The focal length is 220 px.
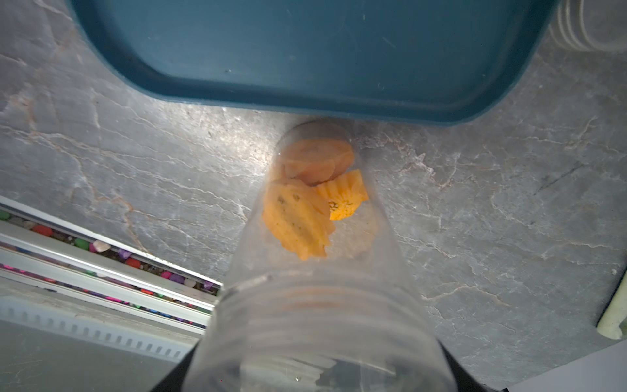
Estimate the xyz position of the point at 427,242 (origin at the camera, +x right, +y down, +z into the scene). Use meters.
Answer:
(0.101, 0.043, 0.197)

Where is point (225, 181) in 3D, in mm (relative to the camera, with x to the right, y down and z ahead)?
(-65, -6, 159)

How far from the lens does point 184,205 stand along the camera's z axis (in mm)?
168

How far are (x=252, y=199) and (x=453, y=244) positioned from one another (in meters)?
0.180

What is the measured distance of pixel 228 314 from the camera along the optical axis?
0.076 m

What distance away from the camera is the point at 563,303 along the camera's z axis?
25.7 cm

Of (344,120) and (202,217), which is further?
(202,217)

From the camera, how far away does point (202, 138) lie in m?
0.142

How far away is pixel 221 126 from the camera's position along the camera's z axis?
0.457 feet

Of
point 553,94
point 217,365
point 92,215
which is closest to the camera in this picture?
point 217,365

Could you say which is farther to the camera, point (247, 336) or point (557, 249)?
point (557, 249)

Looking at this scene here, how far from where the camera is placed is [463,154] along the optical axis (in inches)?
6.10

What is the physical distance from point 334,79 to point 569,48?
0.442 ft

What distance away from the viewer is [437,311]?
0.832ft

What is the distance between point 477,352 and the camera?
0.310 m

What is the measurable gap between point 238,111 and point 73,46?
8.7 cm

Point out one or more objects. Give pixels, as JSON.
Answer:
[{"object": "clear jar", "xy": [315, 237]}]

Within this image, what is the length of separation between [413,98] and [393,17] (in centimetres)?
4.2
